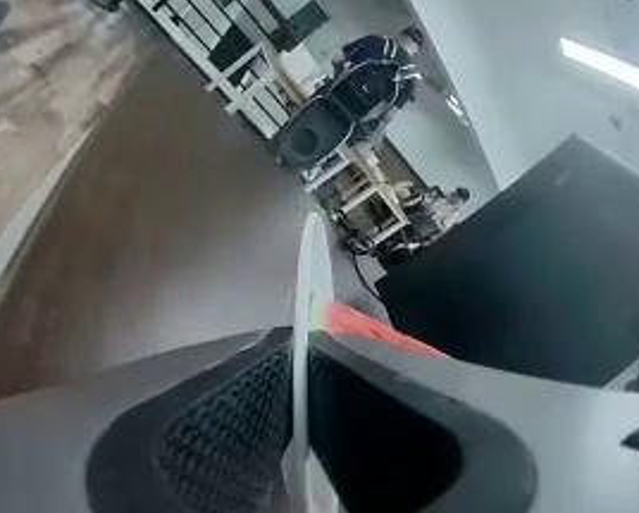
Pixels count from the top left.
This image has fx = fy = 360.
> which of the spot at pixel (89, 340) and the spot at pixel (540, 320) does the camera see from farther away
spot at pixel (540, 320)
> the spot at pixel (108, 273) further than 0.4 meters from cam
nope
> Camera distance of the spot at pixel (613, 206), in meters?
0.474
